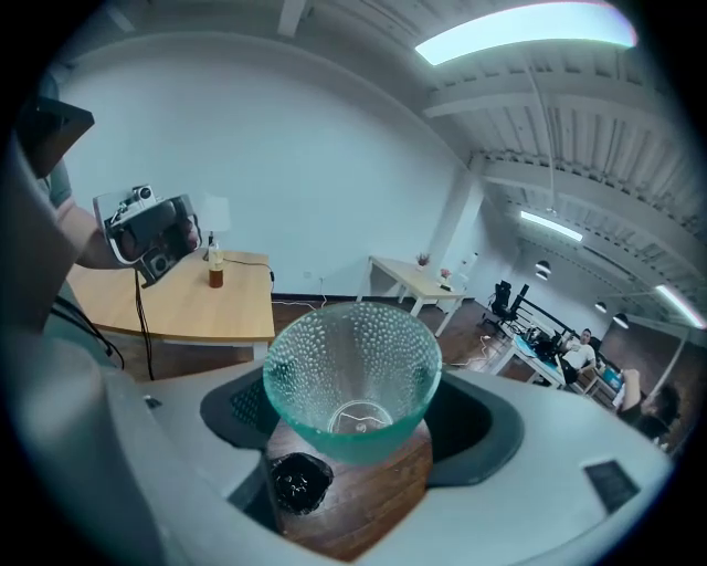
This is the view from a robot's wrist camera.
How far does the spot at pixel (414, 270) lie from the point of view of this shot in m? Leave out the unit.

2.11

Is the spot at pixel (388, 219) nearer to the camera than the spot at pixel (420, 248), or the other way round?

spot at pixel (388, 219)

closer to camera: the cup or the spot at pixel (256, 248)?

cup

